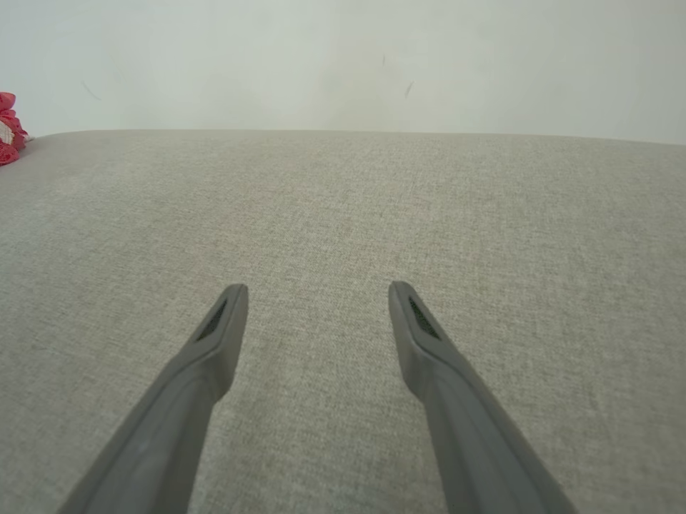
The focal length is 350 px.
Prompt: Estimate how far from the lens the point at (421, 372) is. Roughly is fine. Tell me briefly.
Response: Roughly 0.08 metres.

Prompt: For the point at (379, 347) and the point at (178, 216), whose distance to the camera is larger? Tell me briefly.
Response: The point at (178, 216), by depth.

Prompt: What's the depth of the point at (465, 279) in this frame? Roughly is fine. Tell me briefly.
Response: Close to 0.14 metres.

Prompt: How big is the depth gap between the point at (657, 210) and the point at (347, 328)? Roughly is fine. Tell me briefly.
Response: 0.05 metres farther.

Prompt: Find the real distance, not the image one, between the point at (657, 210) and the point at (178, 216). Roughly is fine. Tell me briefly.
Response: Best guess: 0.26 metres.

